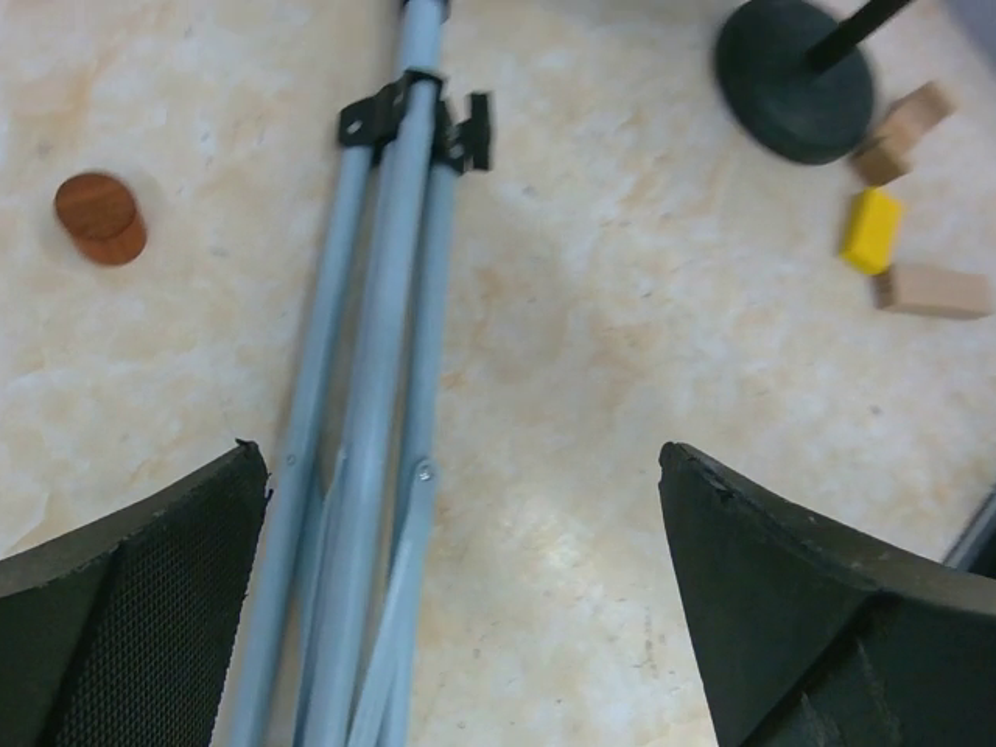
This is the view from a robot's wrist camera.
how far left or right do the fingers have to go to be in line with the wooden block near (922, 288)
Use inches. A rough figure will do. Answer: right 11 inches
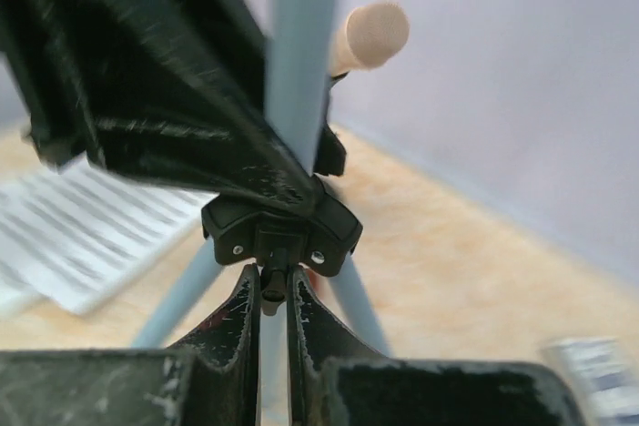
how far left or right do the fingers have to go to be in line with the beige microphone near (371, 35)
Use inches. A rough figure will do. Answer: right 3 inches
